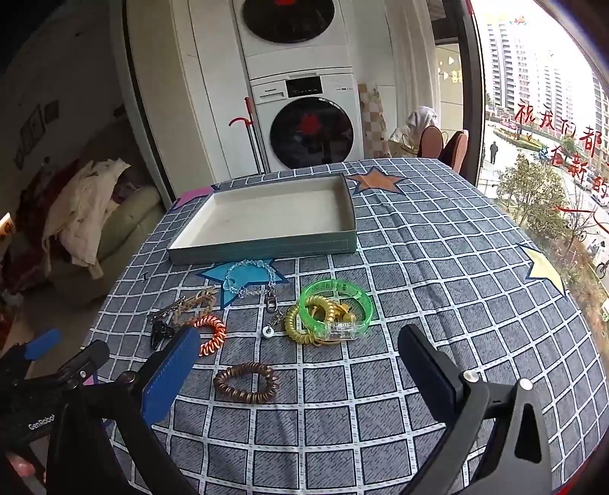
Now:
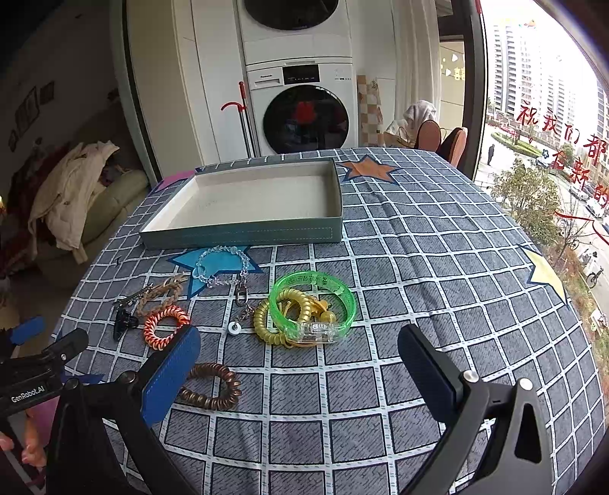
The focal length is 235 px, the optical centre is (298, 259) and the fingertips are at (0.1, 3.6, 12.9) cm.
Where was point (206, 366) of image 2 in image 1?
[246, 366]
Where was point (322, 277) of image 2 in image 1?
[342, 283]
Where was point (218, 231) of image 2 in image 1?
[242, 247]
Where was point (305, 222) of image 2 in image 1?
[323, 236]
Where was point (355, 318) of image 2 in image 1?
[372, 318]
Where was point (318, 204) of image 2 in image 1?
[332, 217]
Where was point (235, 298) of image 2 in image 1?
[266, 306]
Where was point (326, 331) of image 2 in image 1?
[349, 329]
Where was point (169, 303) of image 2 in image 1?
[205, 313]
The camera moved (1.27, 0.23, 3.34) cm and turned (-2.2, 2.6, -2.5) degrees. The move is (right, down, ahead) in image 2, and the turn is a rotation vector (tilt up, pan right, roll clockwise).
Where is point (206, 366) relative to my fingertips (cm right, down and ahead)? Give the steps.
Match in image 1: (246, 366)
Lens distortion: too large to triangulate
Depth: about 16.3 cm
Right of the camera: about -7.3 cm
Down from the camera: about 8.5 cm
Offset = (right, down, depth) - fingertips = (-7.3, 8.5, 16.3) - (0.1, 3.6, 12.9) = (-7.4, 4.9, 3.4) cm
Would the fingertips close on that exact spot? no
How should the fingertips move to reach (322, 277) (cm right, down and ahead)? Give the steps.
Match in image 1: (342, 283)
Lens distortion: small
With the camera's turn undone = (342, 283) rotated by (2.2, -2.6, 2.5) degrees = (330, 275)
Disparity in x = 330 - 322 = 8 px, too small to triangulate
Depth: about 22.8 cm
Right of the camera = (x - centre x) * depth / focal length = (322 - 298) * 22.8 / 235 = 2.3 cm
Down from the camera = (y - centre y) * depth / focal length = (277 - 259) * 22.8 / 235 = 1.7 cm
Offset = (right, down, depth) - fingertips = (2.3, 1.7, 22.8) - (0.1, 3.6, 12.9) = (2.2, -1.9, 9.9) cm
Would the fingertips close on that exact spot? no
